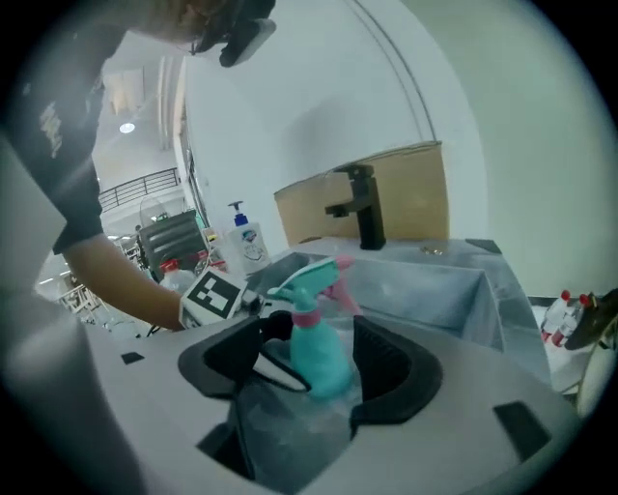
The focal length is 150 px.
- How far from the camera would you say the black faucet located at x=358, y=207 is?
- 8.3 inches
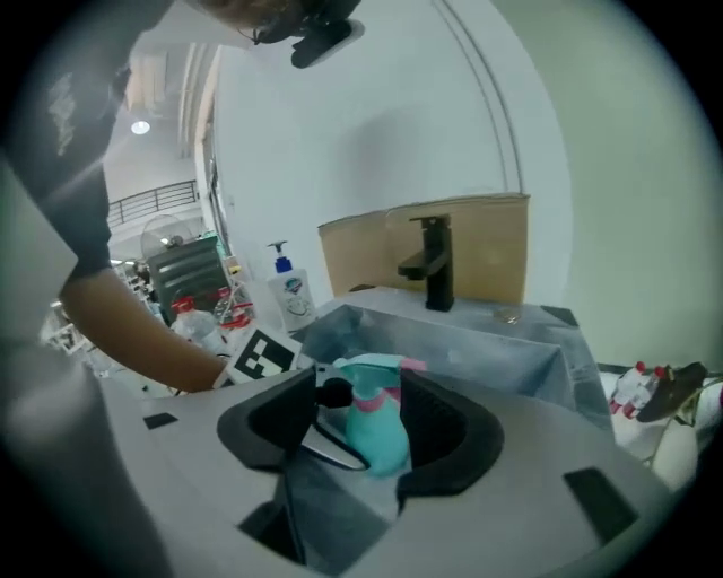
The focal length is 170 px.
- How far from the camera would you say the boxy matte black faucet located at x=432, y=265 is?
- 7.9 inches
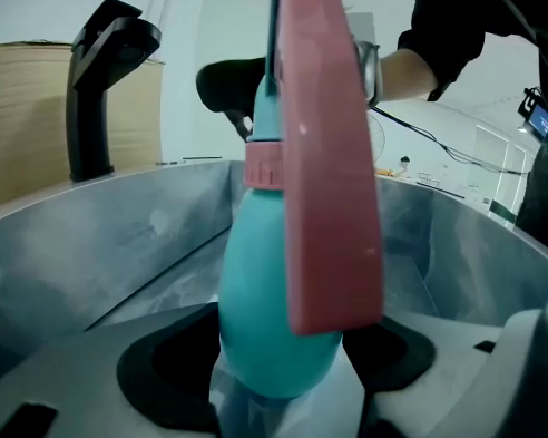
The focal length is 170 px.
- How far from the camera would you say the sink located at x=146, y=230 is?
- 6.7 inches
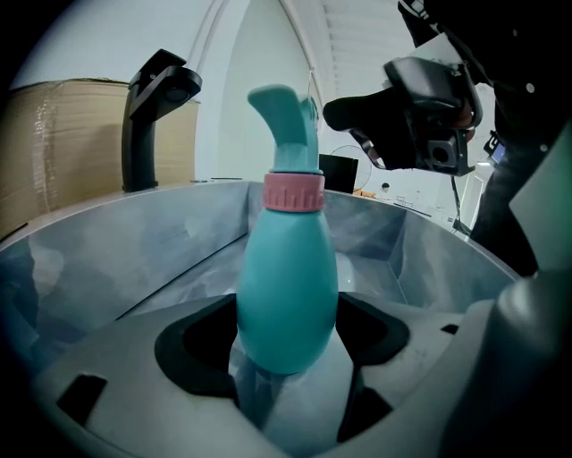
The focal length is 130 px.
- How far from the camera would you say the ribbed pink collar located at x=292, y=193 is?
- 2.1 inches
